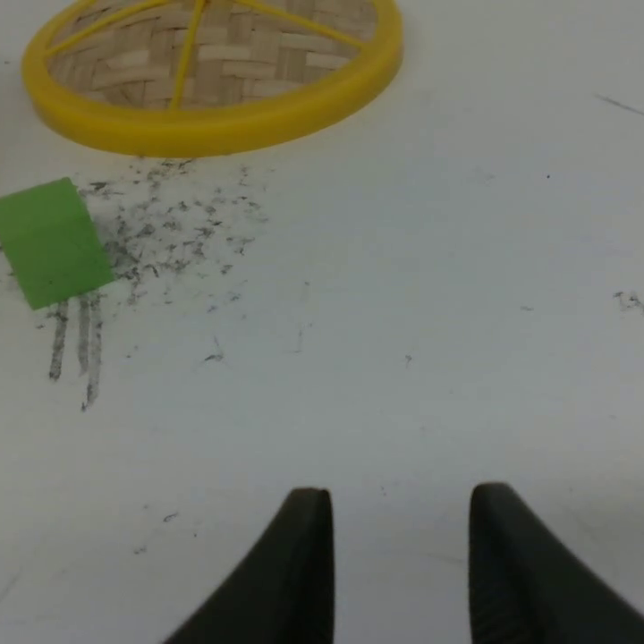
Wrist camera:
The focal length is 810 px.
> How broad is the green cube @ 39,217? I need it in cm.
3.4 cm
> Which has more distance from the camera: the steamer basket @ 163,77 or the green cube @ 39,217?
the steamer basket
